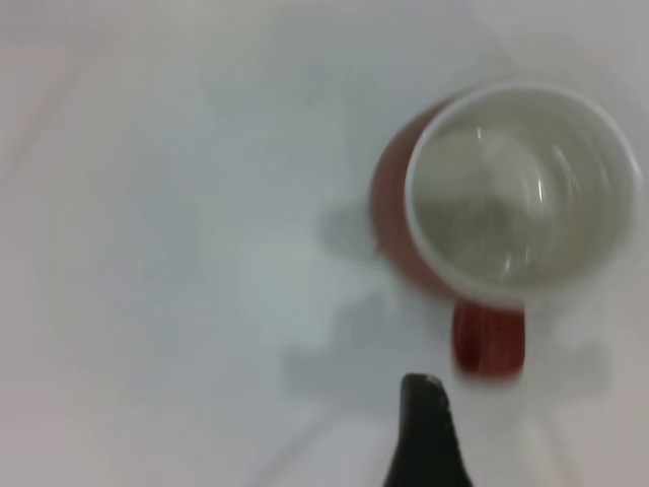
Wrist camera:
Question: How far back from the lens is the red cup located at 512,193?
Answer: About 28.4 cm

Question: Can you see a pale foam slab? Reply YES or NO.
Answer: NO

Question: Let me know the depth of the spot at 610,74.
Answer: About 28.3 cm

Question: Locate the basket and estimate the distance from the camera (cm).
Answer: I can't tell, because I don't see any basket.

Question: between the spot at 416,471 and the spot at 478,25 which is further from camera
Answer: The spot at 478,25

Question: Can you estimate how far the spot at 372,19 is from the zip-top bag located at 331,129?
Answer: I can't tell, because I don't see any zip-top bag.

